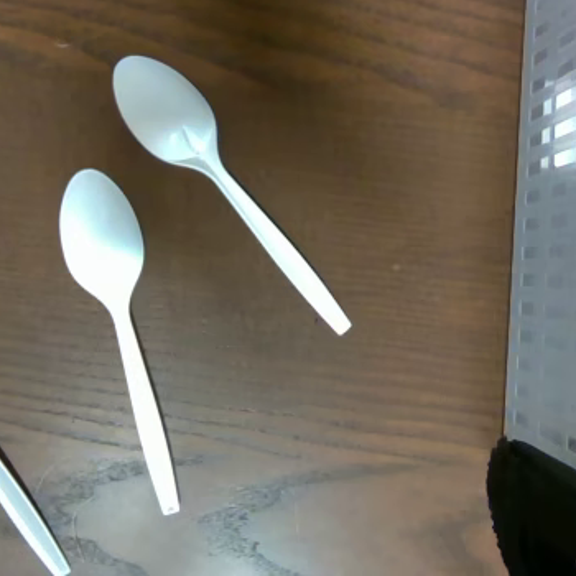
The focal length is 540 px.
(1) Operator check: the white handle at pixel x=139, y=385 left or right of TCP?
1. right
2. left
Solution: 2. left
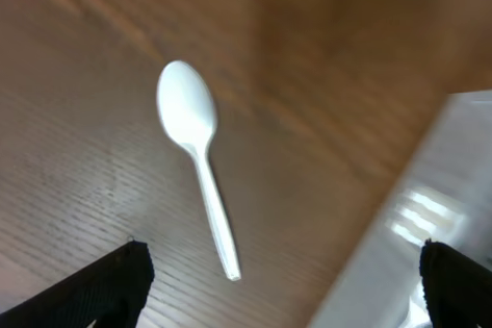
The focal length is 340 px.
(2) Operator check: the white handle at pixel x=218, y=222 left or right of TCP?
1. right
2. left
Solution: 2. left
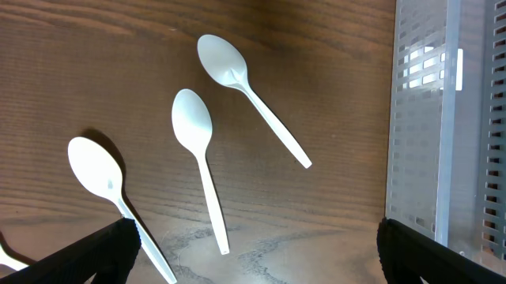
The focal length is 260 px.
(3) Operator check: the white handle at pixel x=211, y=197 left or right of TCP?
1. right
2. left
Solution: 2. left
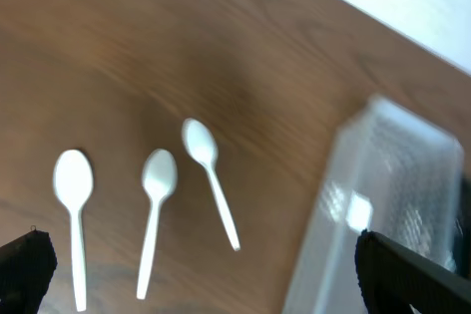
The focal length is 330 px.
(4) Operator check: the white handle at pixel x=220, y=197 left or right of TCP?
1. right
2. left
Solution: 1. right
